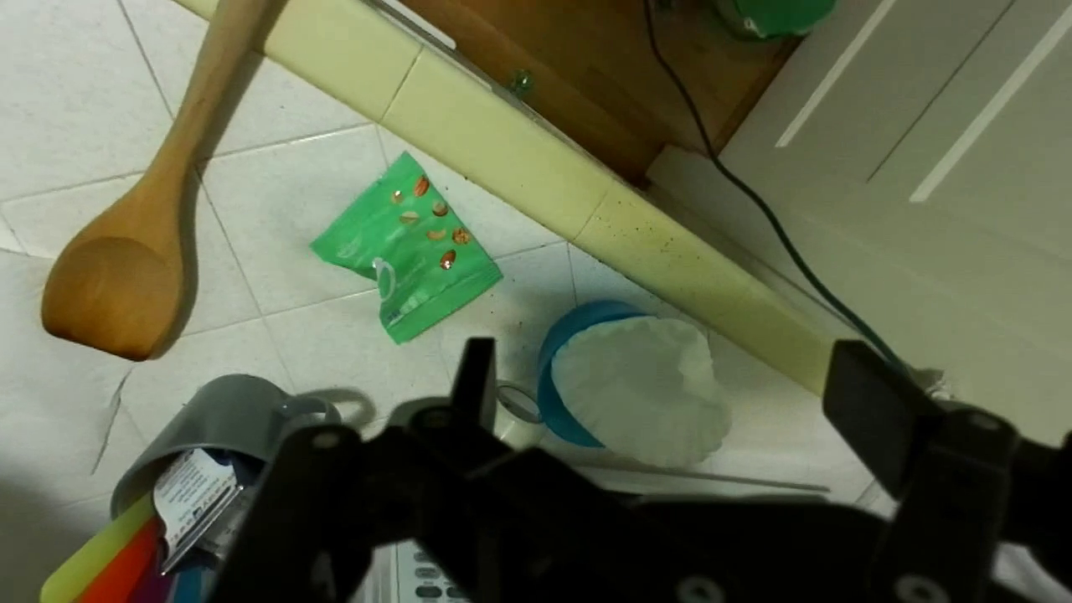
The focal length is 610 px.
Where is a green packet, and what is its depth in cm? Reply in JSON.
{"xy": [410, 252], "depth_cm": 39.7}
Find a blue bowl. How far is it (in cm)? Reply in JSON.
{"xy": [549, 402], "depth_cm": 46.3}
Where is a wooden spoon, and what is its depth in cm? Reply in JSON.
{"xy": [126, 276], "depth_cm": 36.4}
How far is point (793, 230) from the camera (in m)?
1.07
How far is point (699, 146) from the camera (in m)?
1.37
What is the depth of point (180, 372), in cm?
41.9
